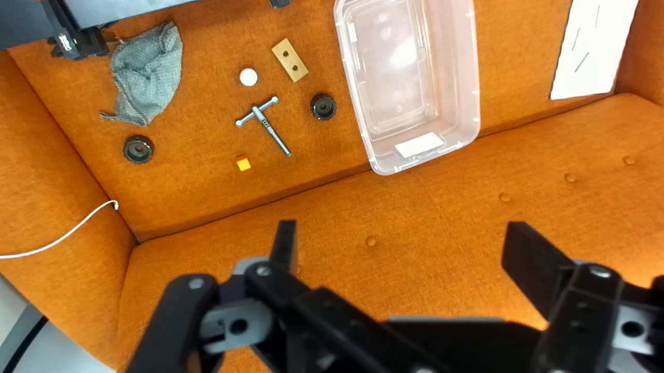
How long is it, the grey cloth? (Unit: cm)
Approx. 20.1 centimetres.
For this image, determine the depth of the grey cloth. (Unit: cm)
Approx. 75.2 centimetres.
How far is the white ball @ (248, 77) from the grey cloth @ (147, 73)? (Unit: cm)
Approx. 19.5 centimetres.
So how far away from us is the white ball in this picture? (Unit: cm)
Approx. 80.3 centimetres.
